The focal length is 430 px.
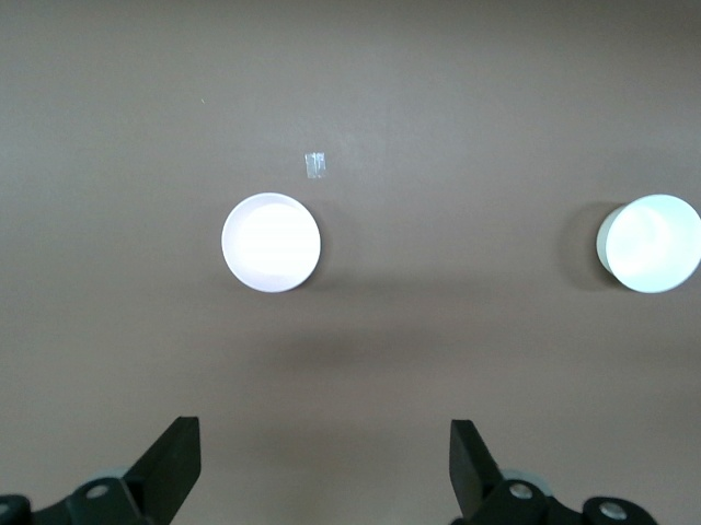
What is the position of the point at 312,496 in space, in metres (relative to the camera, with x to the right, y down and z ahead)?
(-0.059, 0.330, 0.607)

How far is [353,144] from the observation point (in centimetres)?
53.3

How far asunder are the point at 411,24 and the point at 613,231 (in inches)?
13.90

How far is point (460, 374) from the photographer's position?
578mm

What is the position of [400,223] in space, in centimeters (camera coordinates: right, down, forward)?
(6.0, -5.6, 54.8)

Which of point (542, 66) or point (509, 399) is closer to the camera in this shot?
point (542, 66)

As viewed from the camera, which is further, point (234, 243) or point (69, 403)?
point (69, 403)

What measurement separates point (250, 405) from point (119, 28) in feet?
1.663

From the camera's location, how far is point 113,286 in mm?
561

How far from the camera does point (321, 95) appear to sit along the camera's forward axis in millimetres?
523

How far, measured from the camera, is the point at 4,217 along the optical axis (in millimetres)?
547

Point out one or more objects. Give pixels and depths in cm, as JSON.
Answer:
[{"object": "white bowl", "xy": [654, 244], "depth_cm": 54.0}]

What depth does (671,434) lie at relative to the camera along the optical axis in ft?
1.935

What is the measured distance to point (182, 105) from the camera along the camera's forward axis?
0.525 metres

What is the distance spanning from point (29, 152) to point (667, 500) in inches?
38.92

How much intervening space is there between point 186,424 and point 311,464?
0.513m

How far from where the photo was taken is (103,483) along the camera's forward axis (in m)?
0.105
